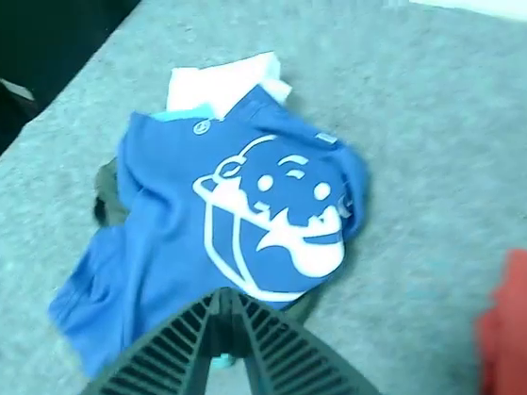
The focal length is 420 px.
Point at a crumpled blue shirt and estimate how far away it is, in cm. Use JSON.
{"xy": [192, 208], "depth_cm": 30.7}
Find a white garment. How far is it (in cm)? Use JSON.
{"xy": [220, 81], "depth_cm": 40.8}
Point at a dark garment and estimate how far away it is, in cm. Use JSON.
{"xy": [108, 198], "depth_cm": 35.8}
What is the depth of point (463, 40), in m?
0.437
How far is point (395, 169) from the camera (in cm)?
37.5
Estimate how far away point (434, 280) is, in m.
0.323
